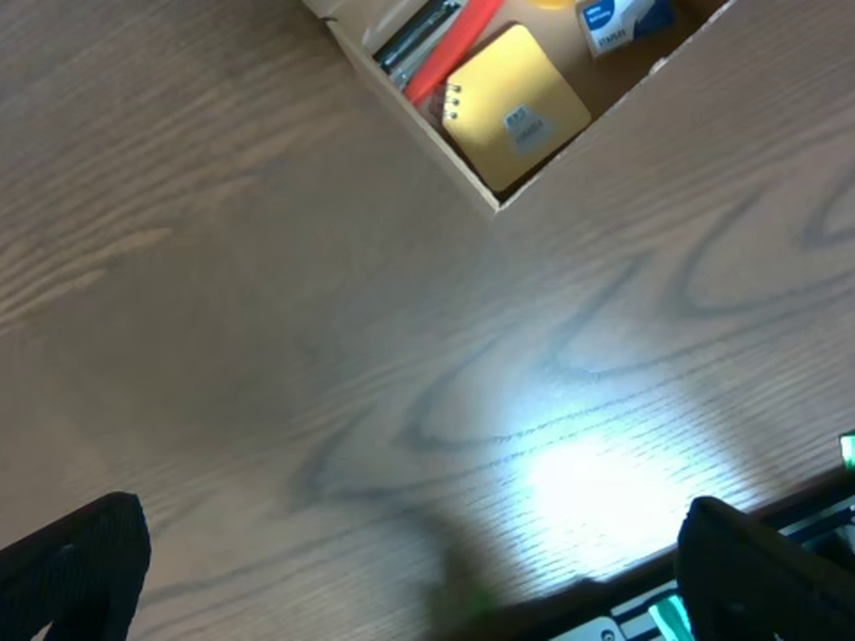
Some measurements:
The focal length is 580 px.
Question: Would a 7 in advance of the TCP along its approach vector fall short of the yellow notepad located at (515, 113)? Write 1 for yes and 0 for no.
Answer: 1

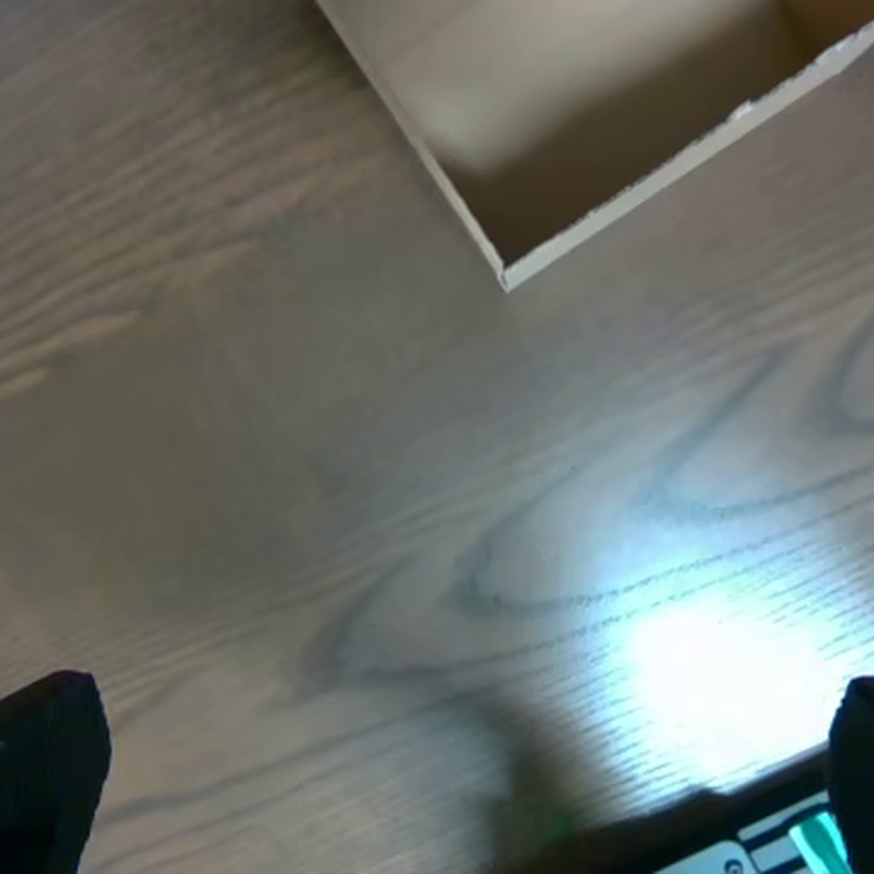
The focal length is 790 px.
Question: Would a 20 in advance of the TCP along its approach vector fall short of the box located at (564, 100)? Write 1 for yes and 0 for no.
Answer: 0

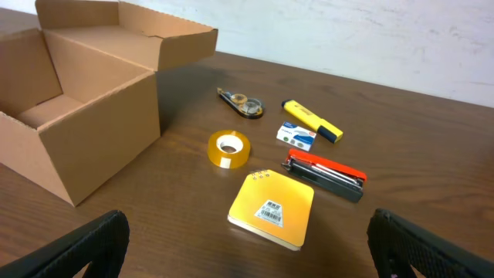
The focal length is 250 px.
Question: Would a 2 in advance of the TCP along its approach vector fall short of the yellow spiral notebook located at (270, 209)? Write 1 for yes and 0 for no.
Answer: 1

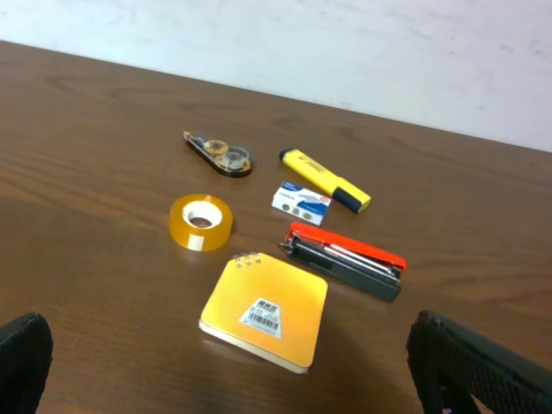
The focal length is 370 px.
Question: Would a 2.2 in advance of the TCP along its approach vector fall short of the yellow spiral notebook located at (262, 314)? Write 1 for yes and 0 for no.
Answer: 1

